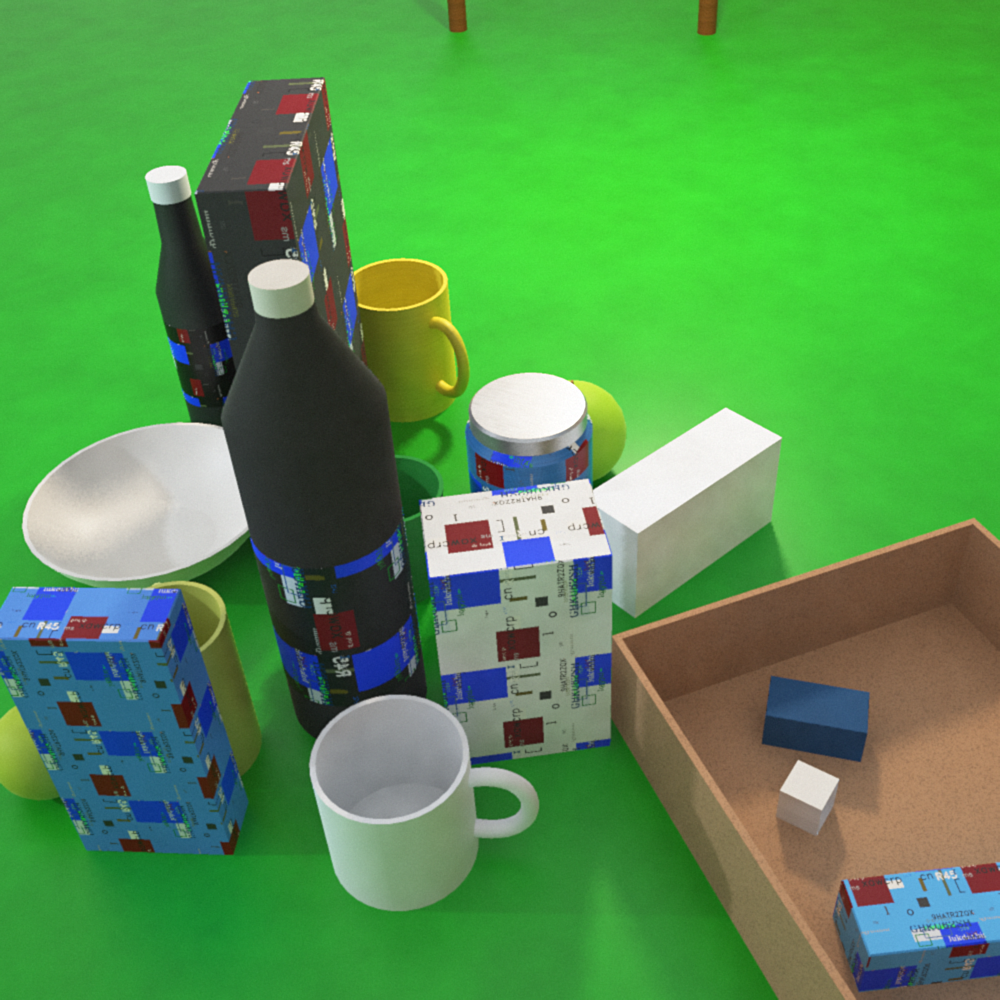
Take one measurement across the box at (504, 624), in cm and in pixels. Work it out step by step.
True span ≈ 9.8 cm
Opposite edges: (436, 633), (611, 611)
Apparent span = sqrt((611 - 436)^2 + (633 - 611)^2) = 176 px
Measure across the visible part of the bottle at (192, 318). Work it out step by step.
True span ≈ 21.4 cm
Opposite edges: (157, 168), (217, 425)
Apparent span = sqrt((217 - 157)^2 + (425 - 168)^2) = 264 px
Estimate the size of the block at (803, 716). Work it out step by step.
True span ≈ 5.9 cm
Opposite edges: (766, 710), (867, 727)
Apparent span = sqrt((867 - 766)^2 + (727 - 710)^2) = 102 px
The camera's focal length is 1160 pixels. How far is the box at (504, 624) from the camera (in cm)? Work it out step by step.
Distance from the camera = focal length * true span / apparent span = 1160 * 9.8 / 176 = 64.6 cm
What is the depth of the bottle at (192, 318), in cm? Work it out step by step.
Distance from the camera = focal length * true span / apparent span = 1160 * 21.4 / 264 = 94.0 cm
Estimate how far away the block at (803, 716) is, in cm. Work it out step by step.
Distance from the camera = focal length * true span / apparent span = 1160 * 5.9 / 102 = 67.1 cm
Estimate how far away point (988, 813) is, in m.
0.667
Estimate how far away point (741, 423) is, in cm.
84.1
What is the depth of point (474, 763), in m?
0.715
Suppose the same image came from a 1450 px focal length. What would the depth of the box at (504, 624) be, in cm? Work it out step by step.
Distance from the camera = focal length * true span / apparent span = 1450 * 9.8 / 176 = 80.7 cm
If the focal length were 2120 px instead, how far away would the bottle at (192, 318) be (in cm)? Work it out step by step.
Distance from the camera = focal length * true span / apparent span = 2120 * 21.4 / 264 = 171.8 cm
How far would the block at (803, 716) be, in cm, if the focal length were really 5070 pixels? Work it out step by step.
Distance from the camera = focal length * true span / apparent span = 5070 * 5.9 / 102 = 293.3 cm
